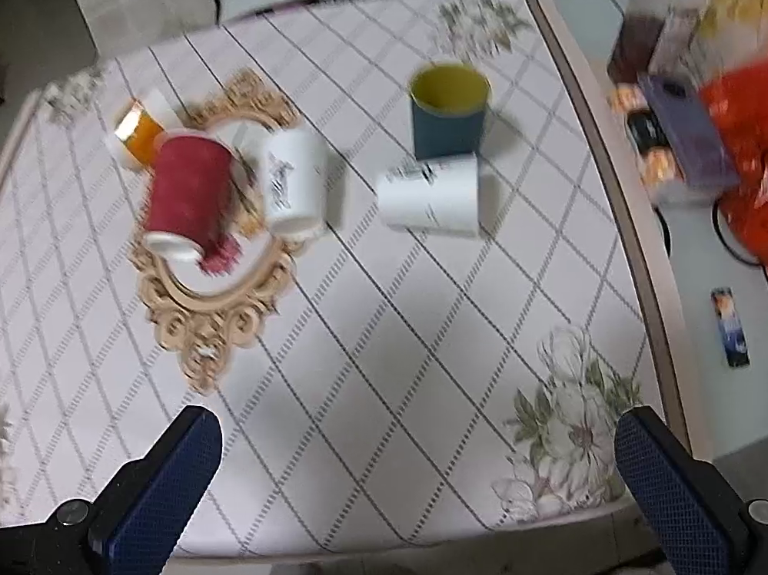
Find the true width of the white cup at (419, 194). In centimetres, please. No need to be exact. 6cm
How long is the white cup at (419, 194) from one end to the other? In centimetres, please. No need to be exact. 9cm
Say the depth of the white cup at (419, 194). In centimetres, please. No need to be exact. 41cm
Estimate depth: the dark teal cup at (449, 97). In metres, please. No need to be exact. 0.43m
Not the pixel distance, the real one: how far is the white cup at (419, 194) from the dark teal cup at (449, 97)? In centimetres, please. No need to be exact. 10cm
